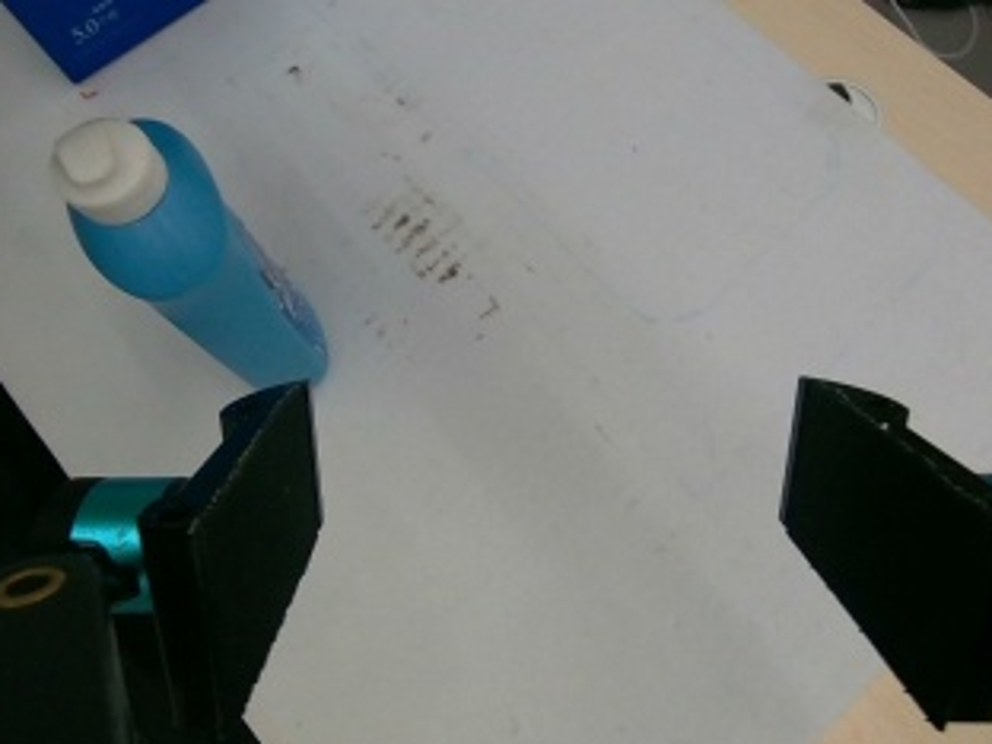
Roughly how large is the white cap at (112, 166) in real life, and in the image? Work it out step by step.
Actual span ≈ 3.3 cm
Edge pixels: (73, 206), (145, 134)
Span in pixels = √((145 − 73)² + (206 − 134)²) = 102 px
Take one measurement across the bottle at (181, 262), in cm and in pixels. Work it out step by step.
Actual span ≈ 4.4 cm
Edge pixels: (138, 294), (239, 221)
Span in pixels = √((239 − 138)² + (294 − 221)²) = 125 px
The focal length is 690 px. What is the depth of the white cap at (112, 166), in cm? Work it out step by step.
Distance from the camera = focal length × actual span / span in pixels = 690 × 3.3 / 102 = 22.3 cm
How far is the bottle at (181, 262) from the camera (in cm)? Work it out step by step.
Distance from the camera = focal length × actual span / span in pixels = 690 × 4.4 / 125 = 24.3 cm
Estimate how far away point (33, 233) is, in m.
0.429
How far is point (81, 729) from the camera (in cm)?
4.6
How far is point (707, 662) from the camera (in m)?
0.352
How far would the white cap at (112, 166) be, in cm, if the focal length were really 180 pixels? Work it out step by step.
Distance from the camera = focal length × actual span / span in pixels = 180 × 3.3 / 102 = 5.8 cm
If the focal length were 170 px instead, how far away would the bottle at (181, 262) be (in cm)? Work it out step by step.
Distance from the camera = focal length × actual span / span in pixels = 170 × 4.4 / 125 = 6.0 cm
